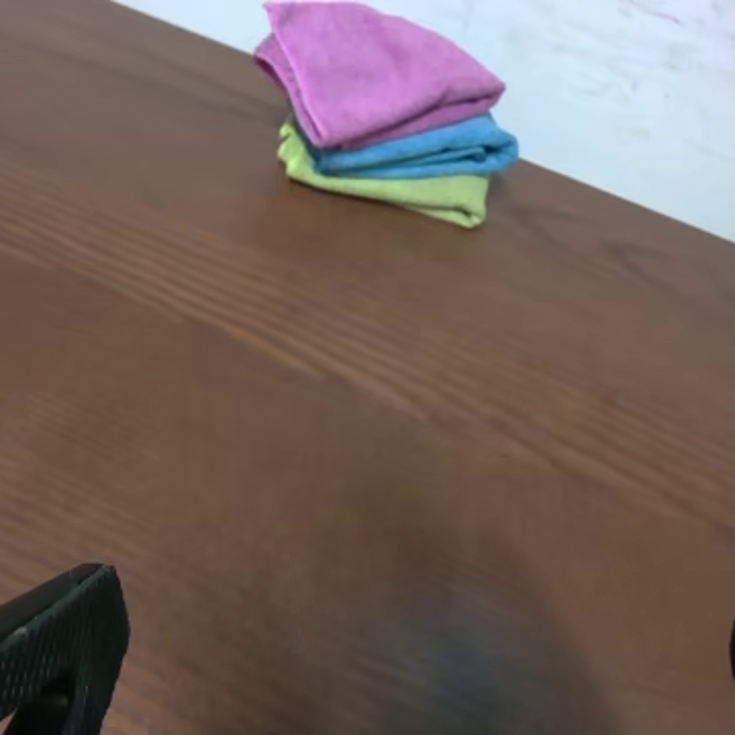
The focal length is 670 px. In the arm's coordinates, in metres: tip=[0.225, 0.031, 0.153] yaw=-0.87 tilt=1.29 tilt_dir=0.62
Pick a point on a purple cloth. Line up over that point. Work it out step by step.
Purple cloth: pixel (382, 82)
Where the gripper would land: below the picture
Gap right in the picture ≈ -0.010 m
Gap up in the picture ≈ 0.414 m
Picture right, in the arm's axes = (cos(yaw), sin(yaw)) = (cos(-0.87), sin(-0.87)) = (0.645, -0.764)
Picture up, in the arm's axes = (-sin(yaw), cos(yaw)) = (0.764, 0.645)
Move = gap right × picture right + gap up × picture up = -0.010 × (0.645, -0.764) + 0.414 × (0.764, 0.645) = (0.310, 0.275) m
Target = tip + move = (0.225, 0.031) + (0.310, 0.275) = (0.535, 0.306) m
Length of the move = √(0.310² + 0.275²) = 0.414 m
Already lined up (within 0.02 m)? 0.414 ≥ 0.02, so no
